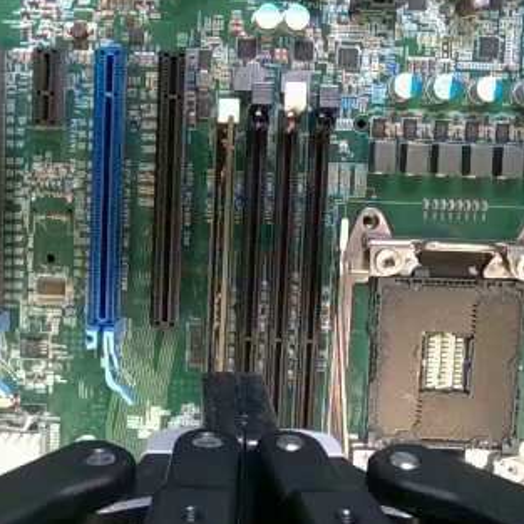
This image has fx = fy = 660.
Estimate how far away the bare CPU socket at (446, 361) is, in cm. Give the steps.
True size ≈ 4.9 cm
Opposite edges: (373, 357), (518, 366)
Size in the image = √((518 − 373)² + (366 − 357)²) = 145 px
Depth = focal length × true size / size in the image = 660 × 4.9 / 145 = 22.3 cm
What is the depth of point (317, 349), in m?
0.221
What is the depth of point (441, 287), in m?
0.219
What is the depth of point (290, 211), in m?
0.217
